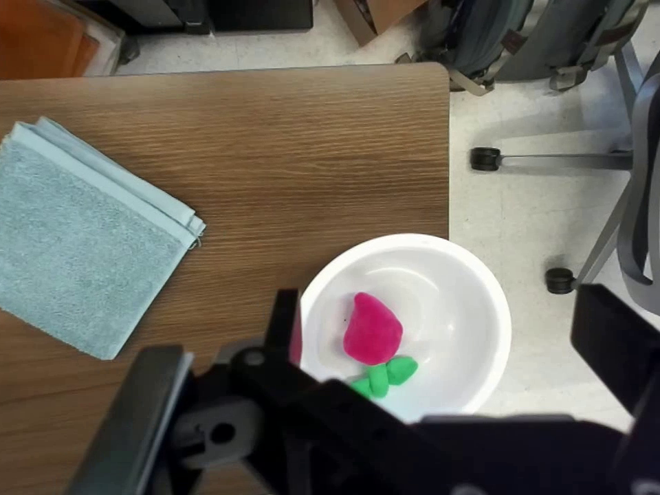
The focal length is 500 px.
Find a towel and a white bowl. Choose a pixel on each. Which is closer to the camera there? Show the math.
Towel: at (69, 243), depth ≈ 44.7 cm
White bowl: at (415, 270), depth ≈ 50.3 cm
Compare the depths: 44.7 < 50.3
Answer: towel
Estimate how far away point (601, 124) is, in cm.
123.6
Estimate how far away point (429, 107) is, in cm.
48.8
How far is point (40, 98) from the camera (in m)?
0.438
